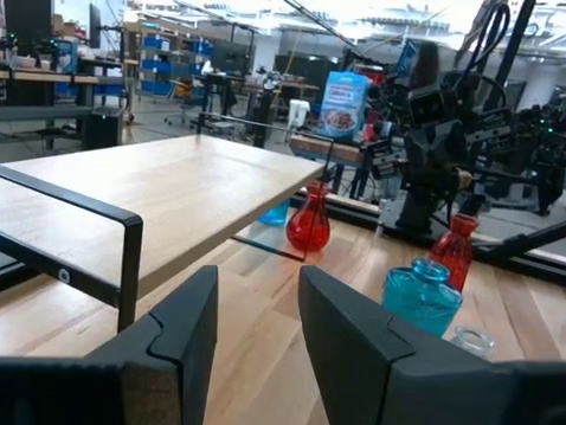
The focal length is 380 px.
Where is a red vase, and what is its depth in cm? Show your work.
Pixel: (309, 229)
Endpoints: (293, 216), (327, 216)
Span in pixels = 327 - 293 = 34 px
Physical span ≈ 5.4 cm
Distance = focal length × physical span / span in pixels = 380 × 5.4 / 34 = 60.4 cm
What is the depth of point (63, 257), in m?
0.188
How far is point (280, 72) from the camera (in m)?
3.748
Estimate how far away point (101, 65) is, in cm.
275.2
